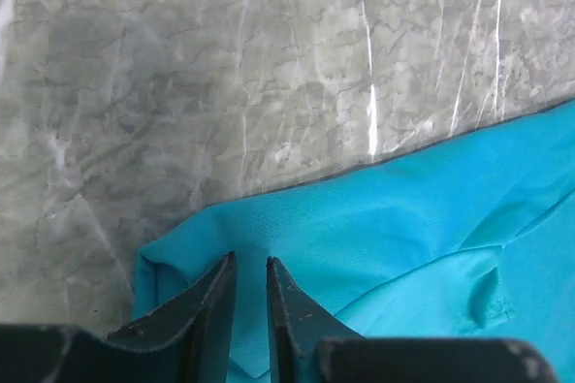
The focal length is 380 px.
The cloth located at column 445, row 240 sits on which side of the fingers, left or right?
right
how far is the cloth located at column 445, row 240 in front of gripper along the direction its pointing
~41 mm
